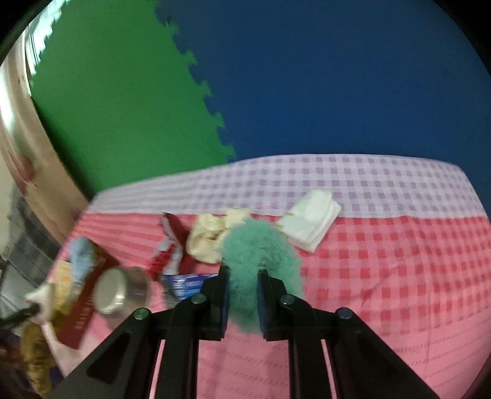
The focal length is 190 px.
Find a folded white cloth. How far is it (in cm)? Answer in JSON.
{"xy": [310, 221], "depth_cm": 23.3}
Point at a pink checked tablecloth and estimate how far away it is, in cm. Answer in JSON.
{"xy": [384, 245], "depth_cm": 19.6}
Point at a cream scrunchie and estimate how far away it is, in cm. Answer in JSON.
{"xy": [209, 236], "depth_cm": 26.5}
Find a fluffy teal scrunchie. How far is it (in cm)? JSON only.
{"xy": [261, 245], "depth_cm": 12.2}
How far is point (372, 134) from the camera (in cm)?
29.2
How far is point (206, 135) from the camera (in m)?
0.394
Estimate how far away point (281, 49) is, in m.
0.225
